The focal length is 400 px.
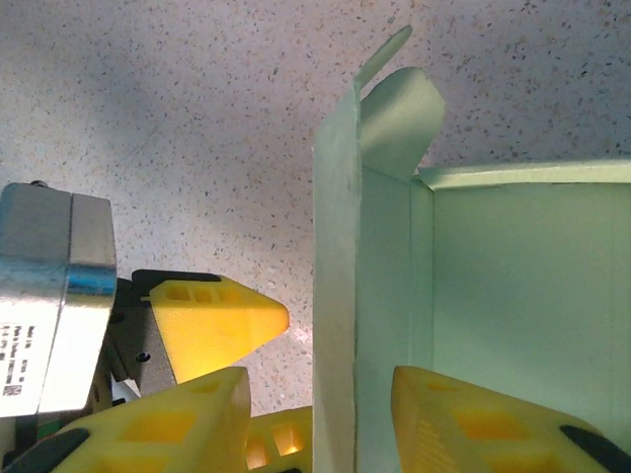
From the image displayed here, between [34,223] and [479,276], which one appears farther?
[479,276]

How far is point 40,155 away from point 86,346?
1.311 ft

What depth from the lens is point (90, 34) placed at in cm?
37.0

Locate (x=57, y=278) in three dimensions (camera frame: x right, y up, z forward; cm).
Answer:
(-5.7, -0.9, 8.6)

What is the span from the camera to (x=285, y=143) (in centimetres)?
27.9

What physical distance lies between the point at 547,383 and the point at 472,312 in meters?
0.05

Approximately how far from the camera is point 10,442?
4.50 inches

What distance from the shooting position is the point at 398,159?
0.563 feet

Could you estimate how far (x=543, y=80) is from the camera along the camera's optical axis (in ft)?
0.69

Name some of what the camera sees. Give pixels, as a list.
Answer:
- upright wall [333, 296]

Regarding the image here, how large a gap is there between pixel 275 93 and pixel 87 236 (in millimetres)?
212

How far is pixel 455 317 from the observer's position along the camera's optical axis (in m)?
0.22

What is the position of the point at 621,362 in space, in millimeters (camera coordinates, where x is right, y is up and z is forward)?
(143, -59, 183)

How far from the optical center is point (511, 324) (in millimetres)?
206

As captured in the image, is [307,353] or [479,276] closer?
[479,276]

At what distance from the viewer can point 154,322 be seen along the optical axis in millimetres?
158

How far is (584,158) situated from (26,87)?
50.7cm

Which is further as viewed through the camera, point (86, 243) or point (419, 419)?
point (86, 243)
